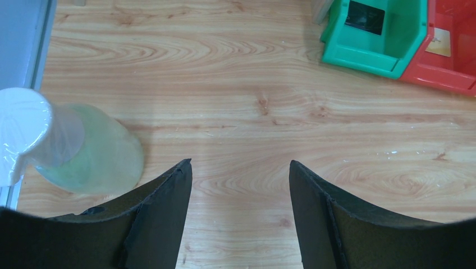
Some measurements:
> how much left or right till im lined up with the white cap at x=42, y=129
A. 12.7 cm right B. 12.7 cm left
B.
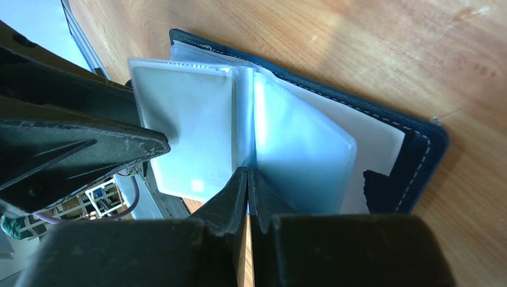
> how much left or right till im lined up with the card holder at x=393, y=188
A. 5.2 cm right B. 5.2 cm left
A.
